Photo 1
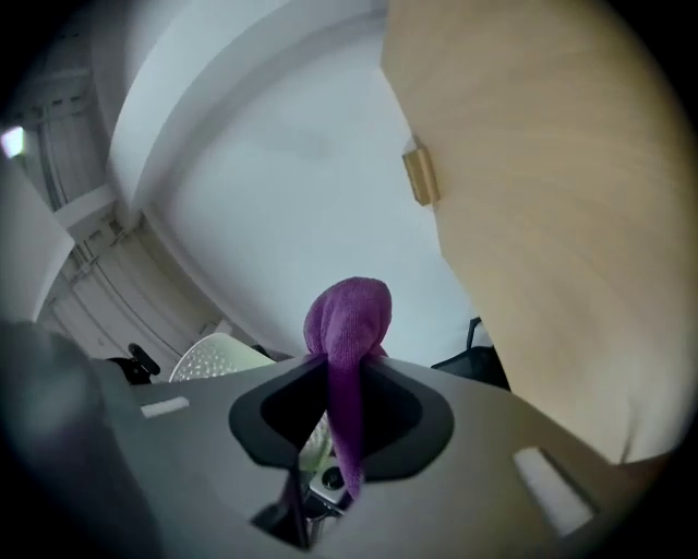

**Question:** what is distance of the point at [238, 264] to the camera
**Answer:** That's 107.5 centimeters.

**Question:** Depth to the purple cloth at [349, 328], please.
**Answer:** 9.9 centimeters or so.

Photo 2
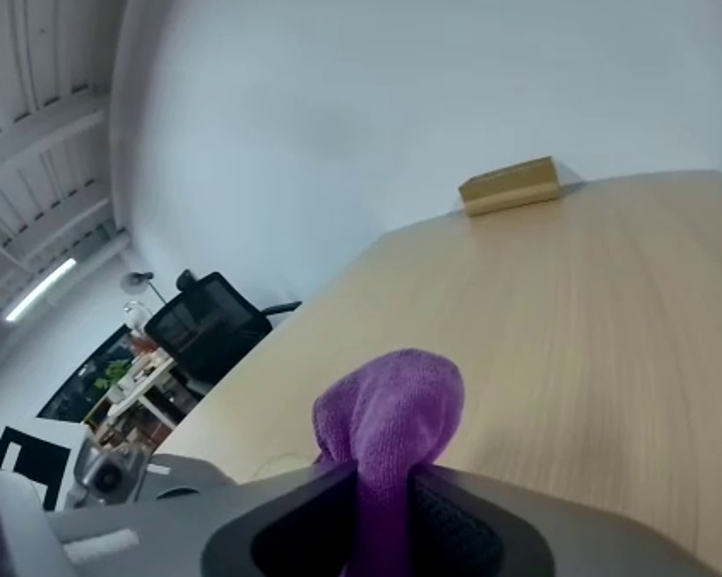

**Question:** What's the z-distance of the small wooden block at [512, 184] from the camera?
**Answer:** The small wooden block at [512, 184] sits about 53.5 centimeters away.

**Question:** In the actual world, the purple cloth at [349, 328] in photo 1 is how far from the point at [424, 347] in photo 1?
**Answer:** roughly 174.5 centimeters

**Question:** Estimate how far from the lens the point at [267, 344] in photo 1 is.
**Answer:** That's 161.9 centimeters.

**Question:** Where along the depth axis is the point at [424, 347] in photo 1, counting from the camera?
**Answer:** I'd say 149.1 centimeters.

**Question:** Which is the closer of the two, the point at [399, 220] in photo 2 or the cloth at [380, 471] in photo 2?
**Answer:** Pretty sure it's the cloth at [380, 471] in photo 2.

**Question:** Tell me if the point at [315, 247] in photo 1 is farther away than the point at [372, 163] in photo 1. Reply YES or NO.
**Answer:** YES

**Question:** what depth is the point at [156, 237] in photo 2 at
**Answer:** About 249.1 centimeters.

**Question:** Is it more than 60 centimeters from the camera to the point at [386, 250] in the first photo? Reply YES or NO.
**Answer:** YES

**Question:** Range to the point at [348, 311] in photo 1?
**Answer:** Close to 10.6 centimeters.

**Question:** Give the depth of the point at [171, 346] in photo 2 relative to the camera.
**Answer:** Roughly 109.1 centimeters.

